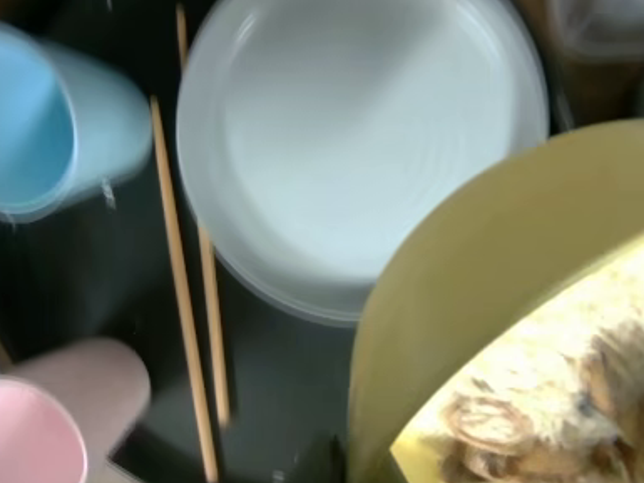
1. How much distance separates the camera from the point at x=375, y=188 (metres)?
~0.295 m
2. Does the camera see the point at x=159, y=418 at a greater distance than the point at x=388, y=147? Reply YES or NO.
YES
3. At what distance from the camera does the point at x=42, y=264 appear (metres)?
~0.357 m
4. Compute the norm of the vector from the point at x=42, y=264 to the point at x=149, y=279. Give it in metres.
~0.076 m
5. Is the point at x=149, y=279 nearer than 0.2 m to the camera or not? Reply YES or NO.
NO
